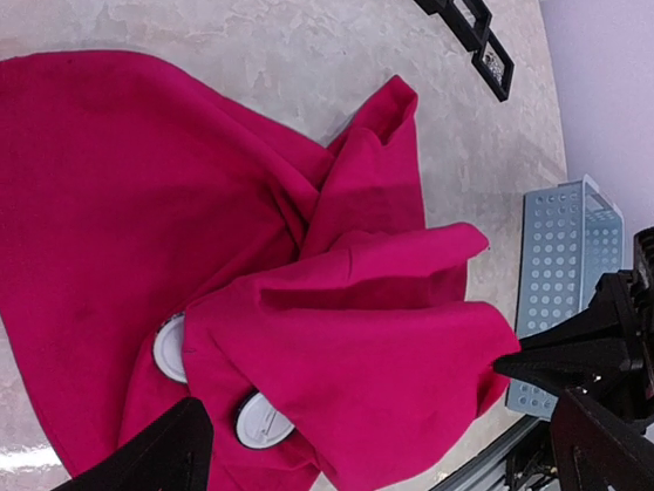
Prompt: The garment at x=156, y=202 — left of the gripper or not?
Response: yes

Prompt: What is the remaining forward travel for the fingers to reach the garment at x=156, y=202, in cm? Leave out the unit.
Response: 11.8

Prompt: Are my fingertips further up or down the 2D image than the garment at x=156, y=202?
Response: down

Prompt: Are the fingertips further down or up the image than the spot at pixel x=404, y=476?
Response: up

